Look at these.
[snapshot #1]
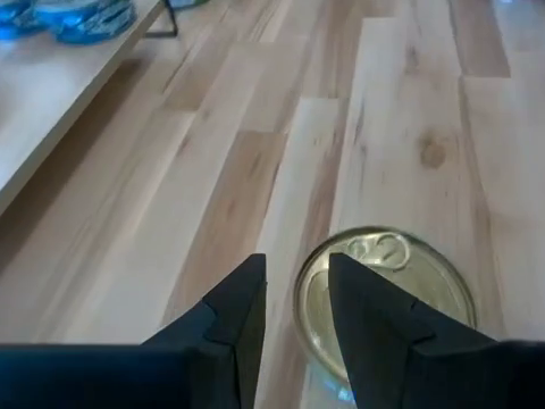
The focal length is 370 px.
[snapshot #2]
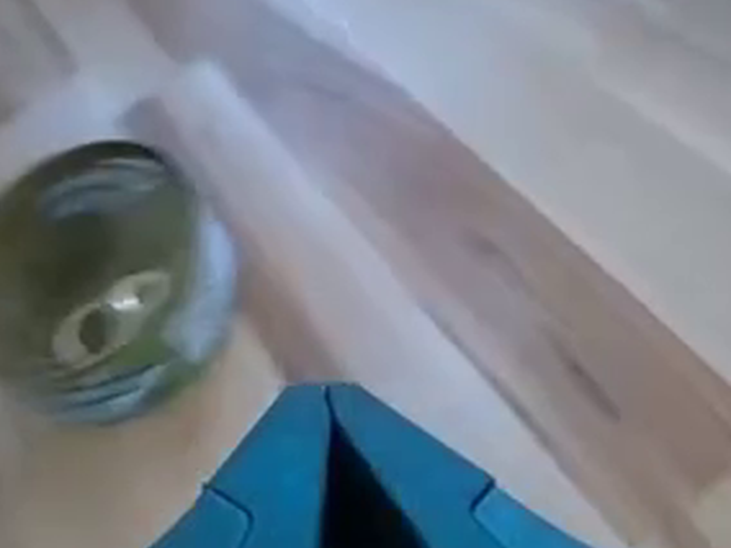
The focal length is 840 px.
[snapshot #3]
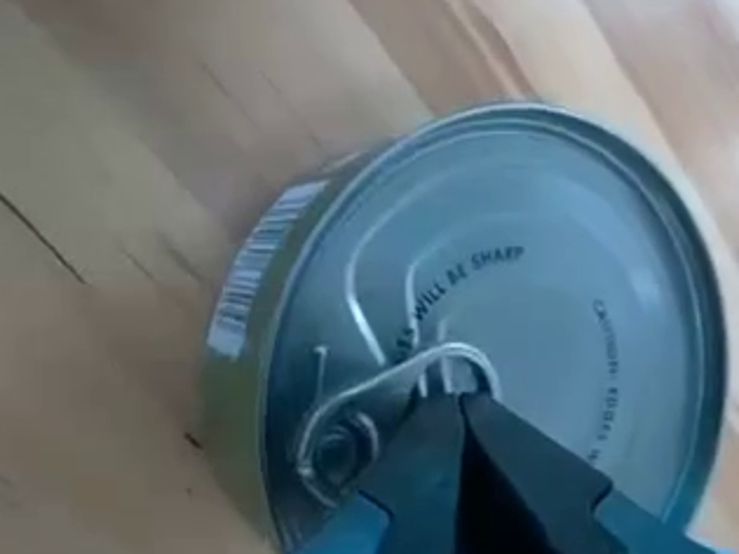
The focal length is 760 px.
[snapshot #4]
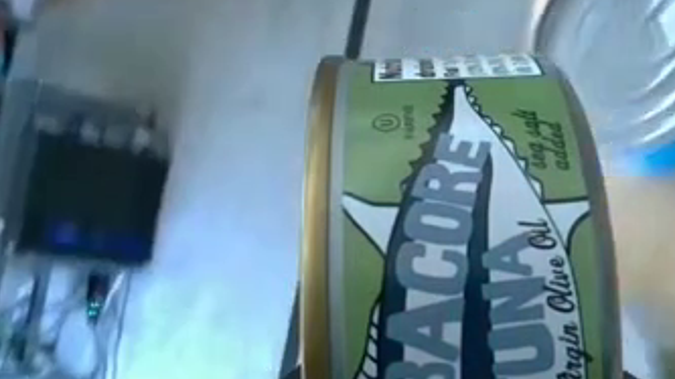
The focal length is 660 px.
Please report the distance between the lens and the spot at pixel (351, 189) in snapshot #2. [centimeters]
26.7 centimetres.
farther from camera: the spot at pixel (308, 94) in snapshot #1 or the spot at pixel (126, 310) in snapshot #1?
The spot at pixel (308, 94) in snapshot #1.
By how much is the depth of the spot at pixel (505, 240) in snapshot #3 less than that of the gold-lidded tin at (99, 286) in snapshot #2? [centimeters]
14.8 centimetres.
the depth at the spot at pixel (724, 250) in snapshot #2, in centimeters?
22.6 centimetres.
